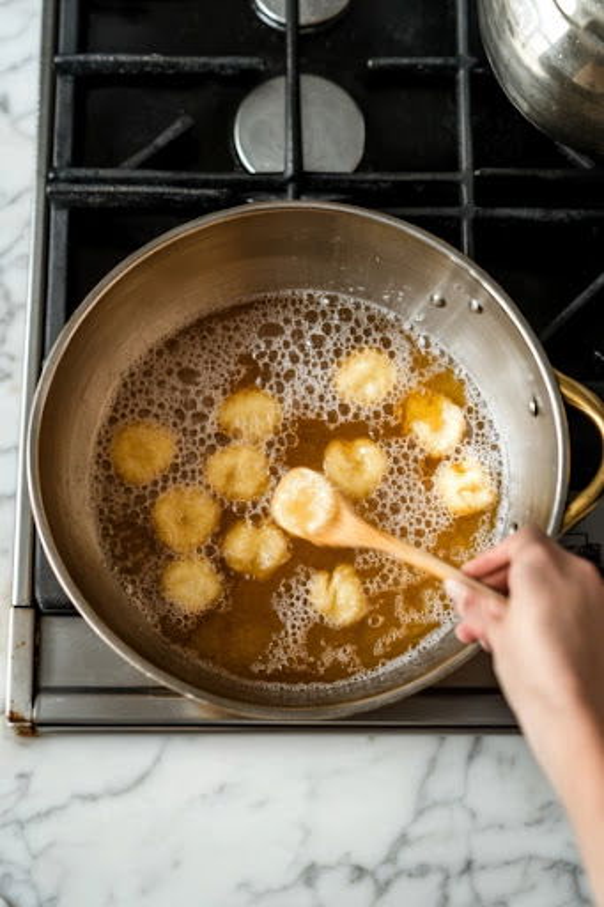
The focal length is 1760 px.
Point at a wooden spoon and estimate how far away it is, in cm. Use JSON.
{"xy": [348, 527], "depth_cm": 108.1}
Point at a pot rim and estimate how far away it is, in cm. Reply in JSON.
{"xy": [91, 610], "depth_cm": 102.6}
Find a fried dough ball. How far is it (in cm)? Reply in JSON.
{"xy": [433, 422], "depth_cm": 115.2}
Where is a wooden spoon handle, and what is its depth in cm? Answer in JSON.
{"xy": [427, 562], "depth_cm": 102.7}
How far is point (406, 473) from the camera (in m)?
1.15
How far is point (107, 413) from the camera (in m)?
1.15
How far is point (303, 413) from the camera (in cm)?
116.0
